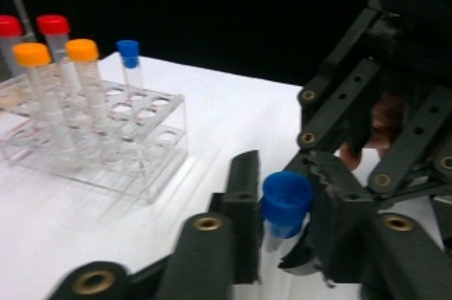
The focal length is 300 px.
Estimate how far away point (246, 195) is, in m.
0.078
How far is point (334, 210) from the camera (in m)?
0.073
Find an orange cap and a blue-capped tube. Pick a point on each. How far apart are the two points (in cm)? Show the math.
Orange cap: pixel (31, 52), depth ≈ 21.7 cm
Blue-capped tube: pixel (287, 197), depth ≈ 10.0 cm
Gap across the image ≈ 19.7 cm
Depth gap = 21.7 - 10.0 = 11.7 cm
Total distance = √(gap across the image² + depth gap²) = √(19.7² + 11.7²) = 22.9 cm
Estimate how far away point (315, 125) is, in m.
0.132
